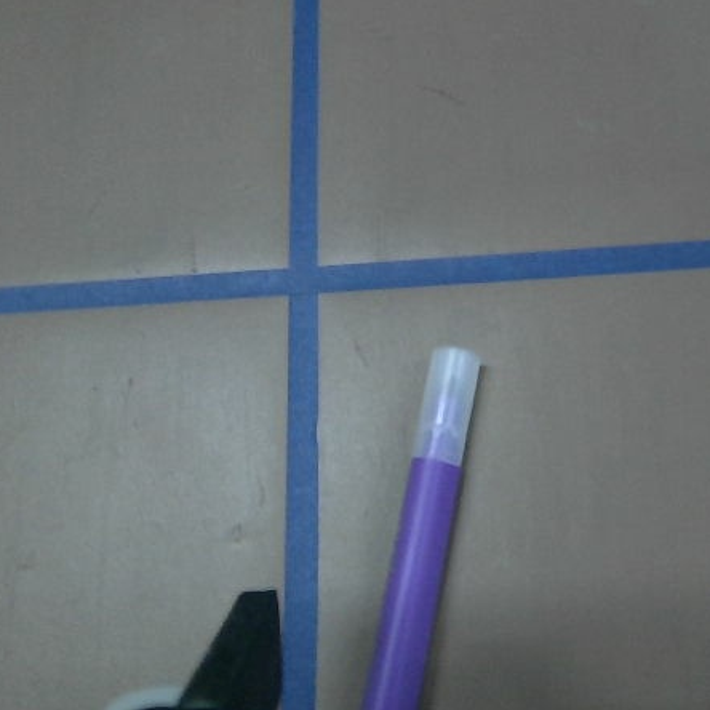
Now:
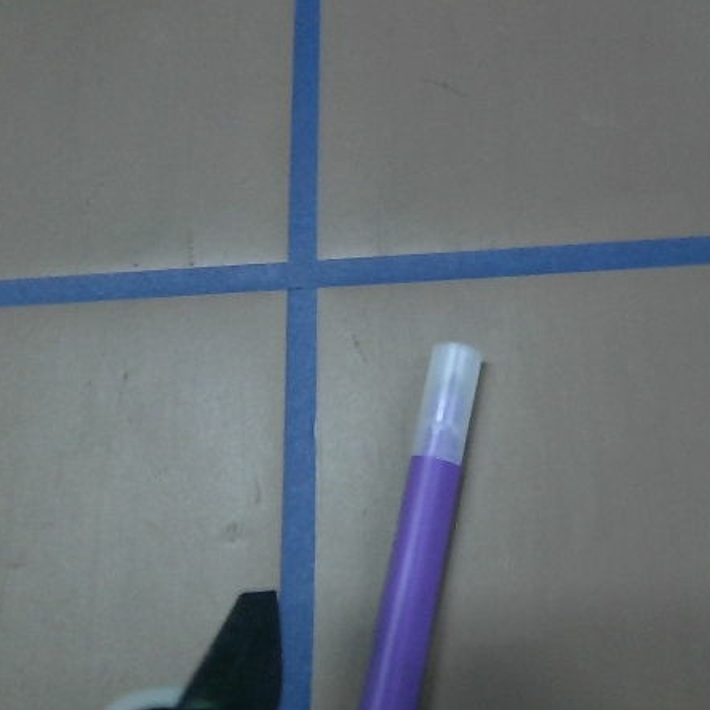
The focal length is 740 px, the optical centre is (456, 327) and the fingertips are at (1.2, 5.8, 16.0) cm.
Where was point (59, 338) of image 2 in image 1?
[65, 344]
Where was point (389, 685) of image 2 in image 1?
[391, 682]
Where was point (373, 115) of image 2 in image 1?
[369, 127]
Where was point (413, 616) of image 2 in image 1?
[414, 614]
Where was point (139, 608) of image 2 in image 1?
[147, 608]
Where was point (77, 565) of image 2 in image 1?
[86, 566]
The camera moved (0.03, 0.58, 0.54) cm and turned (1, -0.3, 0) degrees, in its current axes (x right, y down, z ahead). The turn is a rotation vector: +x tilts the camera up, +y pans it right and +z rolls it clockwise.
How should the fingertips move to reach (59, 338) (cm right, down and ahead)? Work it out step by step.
Match in image 1: (65, 344)
Lens distortion: small
Without the rotation = (65, 344) rotated by (-1, 0.3, 0) degrees = (70, 357)
Shift in y = 357 − 338 = 19 px
Pixels from centre = 357 − 327 = 30 px
Depth = (focal length × move down − pixels from centre × move ahead) ÷ shift = (740 × 0.58 − 30 × 0.54) ÷ 19 = (429.2 − 16.2) ÷ 19 = 413 ÷ 19 = 21.7 cm
Right of the camera = (x − centre x) × depth ÷ focal length = (59 − 456) × 21.7 ÷ 740 = -11.6 cm
Down from the camera = (y − centre y) × depth ÷ focal length = (338 − 327) × 21.7 ÷ 740 = 0.3 cm
Offset = (right, down, depth) − fingertips = (-11.6, 0.3, 21.7) − (1.2, 5.8, 16.0) = (-12.8, -5.5, 5.7) cm
Between the fingers? no
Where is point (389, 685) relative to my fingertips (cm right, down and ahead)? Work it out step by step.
Match in image 1: (391, 682)
Lens distortion: small
Without the rotation = (391, 682) rotated by (-1, 0.3, 0) degrees = (394, 698)
Shift in y = 698 − 685 = 13 px
Pixels from centre = 698 − 327 = 371 px
Depth = (focal length × move down − pixels from centre × move ahead) ÷ shift = (740 × 0.58 − 371 × 0.54) ÷ 13 = (429.2 − 200.34) ÷ 13 = 228.86 ÷ 13 = 17.6 cm
Right of the camera = (x − centre x) × depth ÷ focal length = (389 − 456) × 17.6 ÷ 740 = -1.6 cm
Down from the camera = (y − centre y) × depth ÷ focal length = (685 − 327) × 17.6 ÷ 740 = 8.5 cm
Offset = (right, down, depth) − fingertips = (-1.6, 8.5, 17.6) − (1.2, 5.8, 16.0) = (-2.8, 2.7, 1.6) cm
Between the fingers? no
